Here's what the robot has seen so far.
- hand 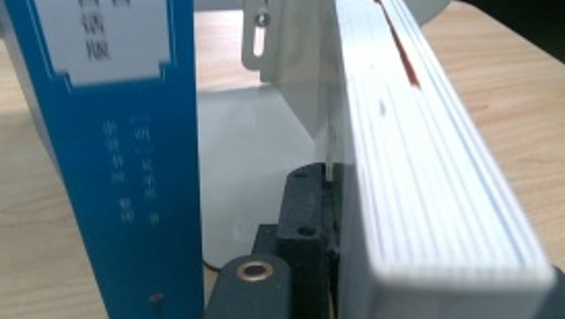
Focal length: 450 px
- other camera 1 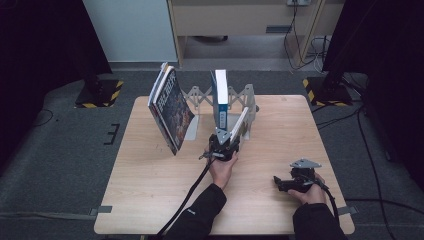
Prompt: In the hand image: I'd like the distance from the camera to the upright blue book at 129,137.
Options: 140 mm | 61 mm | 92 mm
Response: 92 mm

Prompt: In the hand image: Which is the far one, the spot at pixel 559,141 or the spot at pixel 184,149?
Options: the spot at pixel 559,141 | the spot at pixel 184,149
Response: the spot at pixel 559,141

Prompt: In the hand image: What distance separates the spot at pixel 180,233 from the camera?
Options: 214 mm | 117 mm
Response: 117 mm

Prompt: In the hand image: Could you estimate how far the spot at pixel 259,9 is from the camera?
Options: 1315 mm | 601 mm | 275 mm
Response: 275 mm

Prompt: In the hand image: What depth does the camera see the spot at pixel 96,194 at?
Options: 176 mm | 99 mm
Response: 99 mm

